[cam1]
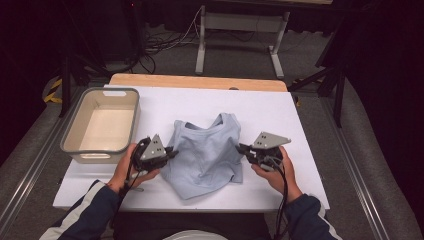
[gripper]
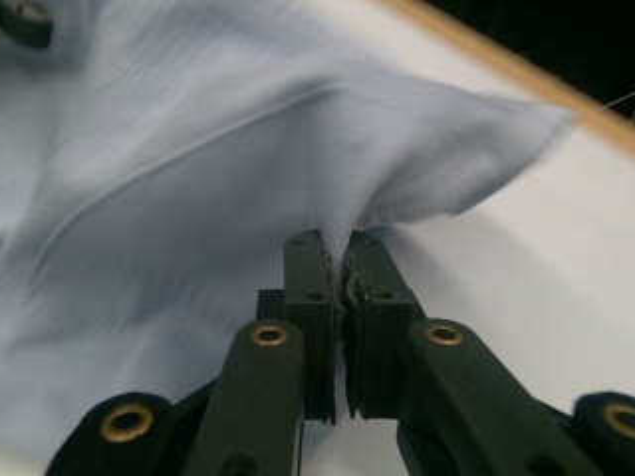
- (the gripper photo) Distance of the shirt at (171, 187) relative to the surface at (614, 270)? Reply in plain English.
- The surface at (614, 270) and the shirt at (171, 187) are 26.0 cm apart.
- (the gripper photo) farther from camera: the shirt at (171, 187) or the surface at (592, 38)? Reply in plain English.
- Of the shirt at (171, 187) and the surface at (592, 38), the camera is farther from the surface at (592, 38).
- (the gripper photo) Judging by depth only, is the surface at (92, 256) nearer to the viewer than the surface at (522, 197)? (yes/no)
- Yes
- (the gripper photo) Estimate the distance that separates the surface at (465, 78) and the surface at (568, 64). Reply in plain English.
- In the real scene, the surface at (465, 78) and the surface at (568, 64) are separated by 172.3 cm, point to point.
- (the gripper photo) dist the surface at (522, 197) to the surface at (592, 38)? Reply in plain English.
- The estimated distance from the surface at (592, 38) to the surface at (522, 197) is 177.6 cm.
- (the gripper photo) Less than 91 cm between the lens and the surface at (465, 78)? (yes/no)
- Yes
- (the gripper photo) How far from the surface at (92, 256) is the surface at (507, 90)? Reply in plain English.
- The segment joining the surface at (507, 90) and the surface at (92, 256) has a length of 37.3 cm.
